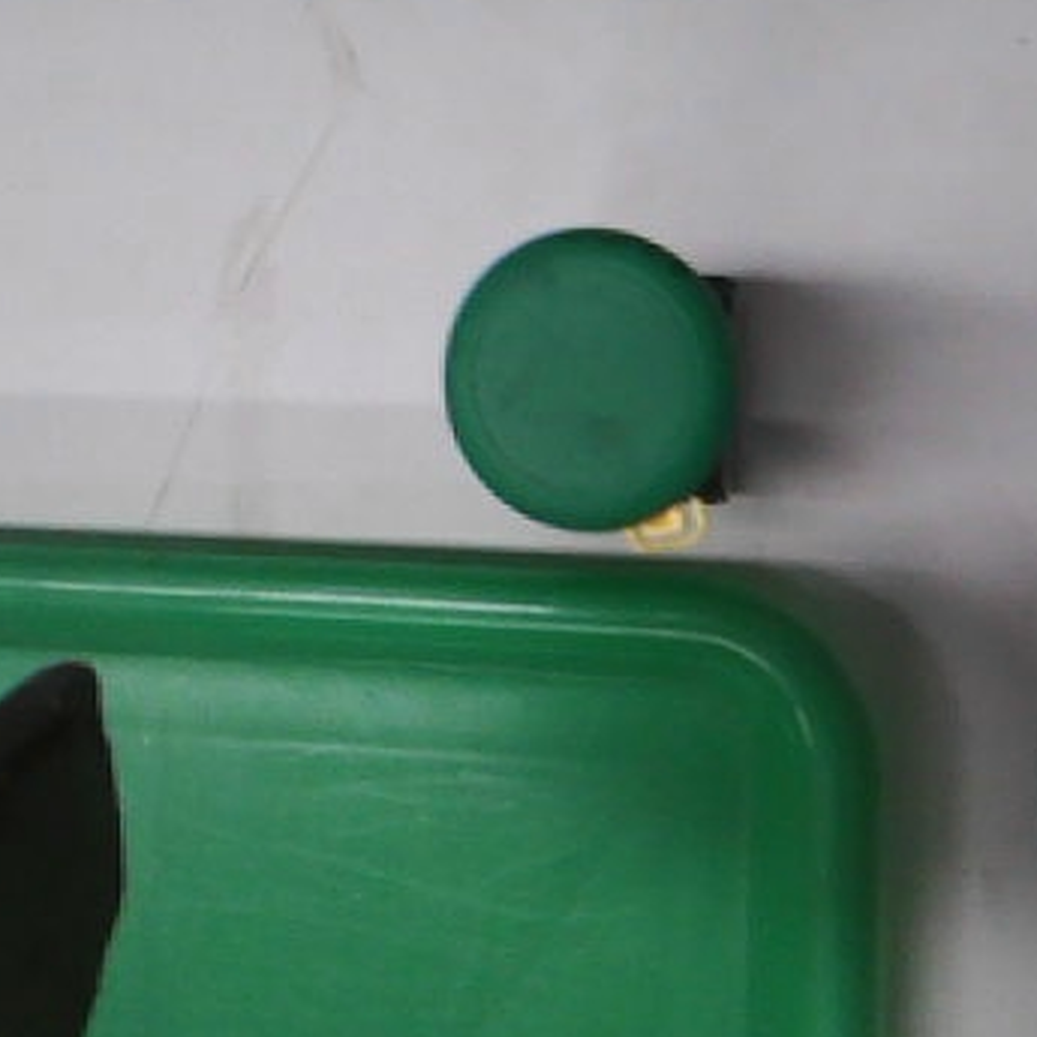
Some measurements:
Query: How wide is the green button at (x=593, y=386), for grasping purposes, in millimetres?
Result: 38 mm
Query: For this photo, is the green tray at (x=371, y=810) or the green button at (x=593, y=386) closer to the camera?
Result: The green button
